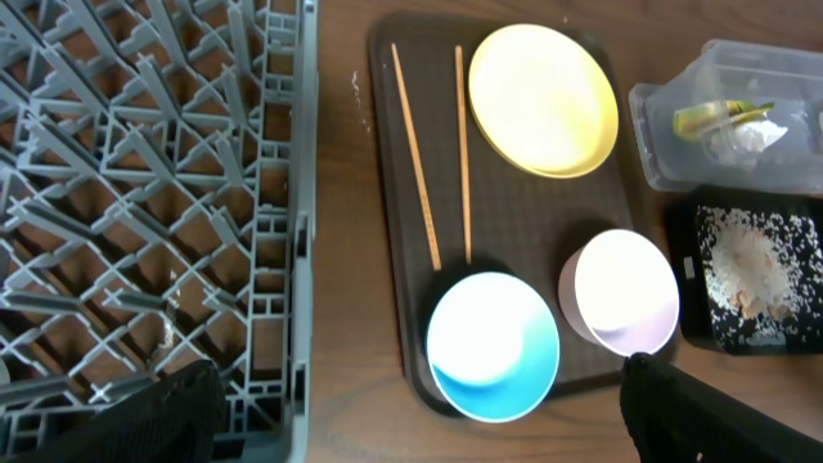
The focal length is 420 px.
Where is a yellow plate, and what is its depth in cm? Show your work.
Pixel: (544, 104)
Edges: (483, 42), (602, 161)
Size in pixels = √((602 − 483)² + (161 − 42)²) = 168 px
Physical size ≈ 18.5 cm
Depth = focal length × physical size / size in pixels = 420 × 18.5 / 168 = 46.2 cm
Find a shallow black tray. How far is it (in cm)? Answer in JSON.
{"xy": [538, 216], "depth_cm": 43.8}
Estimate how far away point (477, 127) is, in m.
0.442
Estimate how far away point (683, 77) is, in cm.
46.6
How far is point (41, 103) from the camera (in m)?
0.321
